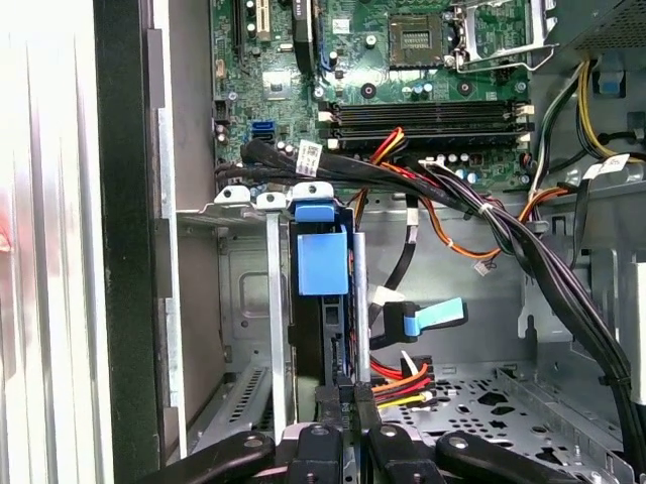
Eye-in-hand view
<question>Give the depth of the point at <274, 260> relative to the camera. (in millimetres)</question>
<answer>172 mm</answer>
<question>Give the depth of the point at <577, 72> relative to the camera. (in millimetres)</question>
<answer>298 mm</answer>
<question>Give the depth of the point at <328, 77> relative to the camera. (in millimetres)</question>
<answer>308 mm</answer>
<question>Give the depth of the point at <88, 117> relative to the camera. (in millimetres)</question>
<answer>326 mm</answer>
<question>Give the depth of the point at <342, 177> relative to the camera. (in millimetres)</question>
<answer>241 mm</answer>
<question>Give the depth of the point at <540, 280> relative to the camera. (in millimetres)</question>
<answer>215 mm</answer>
